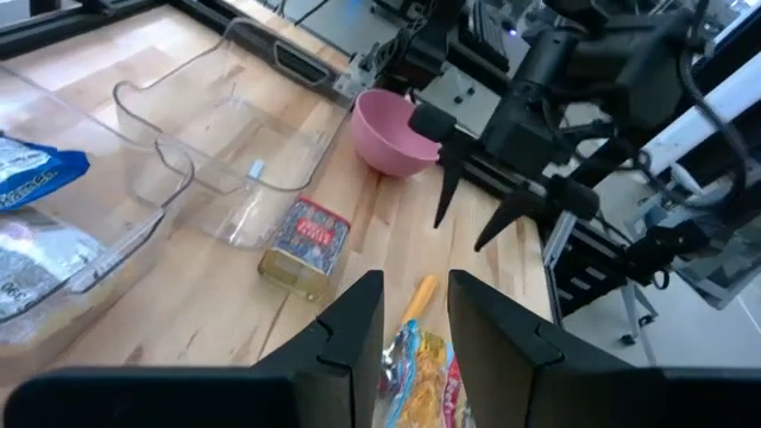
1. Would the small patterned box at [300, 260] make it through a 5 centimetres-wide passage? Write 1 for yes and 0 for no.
0
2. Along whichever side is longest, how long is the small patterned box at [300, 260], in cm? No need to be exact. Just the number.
9
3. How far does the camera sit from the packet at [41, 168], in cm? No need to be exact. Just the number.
27
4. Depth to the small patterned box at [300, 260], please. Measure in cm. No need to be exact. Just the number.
35
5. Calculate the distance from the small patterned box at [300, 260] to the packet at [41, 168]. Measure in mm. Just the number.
200
